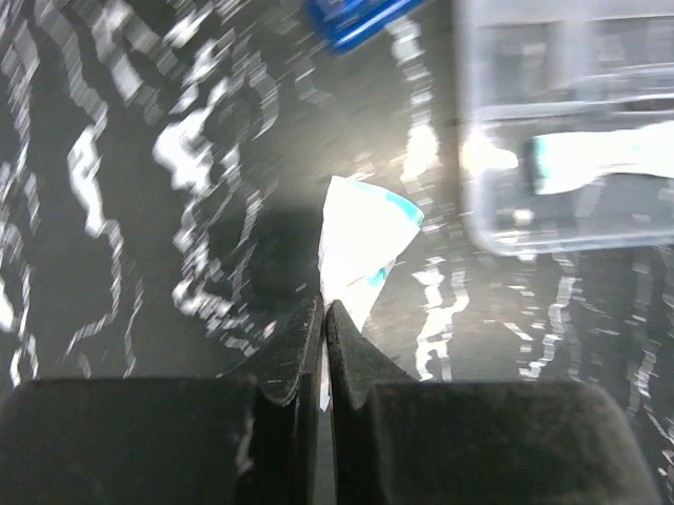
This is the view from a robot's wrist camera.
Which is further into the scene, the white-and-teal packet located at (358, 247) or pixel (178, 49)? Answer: pixel (178, 49)
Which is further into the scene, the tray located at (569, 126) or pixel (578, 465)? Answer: the tray located at (569, 126)
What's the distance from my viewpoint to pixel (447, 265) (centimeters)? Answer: 23.1 cm
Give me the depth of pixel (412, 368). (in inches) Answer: 9.3 in
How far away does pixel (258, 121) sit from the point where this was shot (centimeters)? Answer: 21.6 cm
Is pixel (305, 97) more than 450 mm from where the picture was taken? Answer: nope
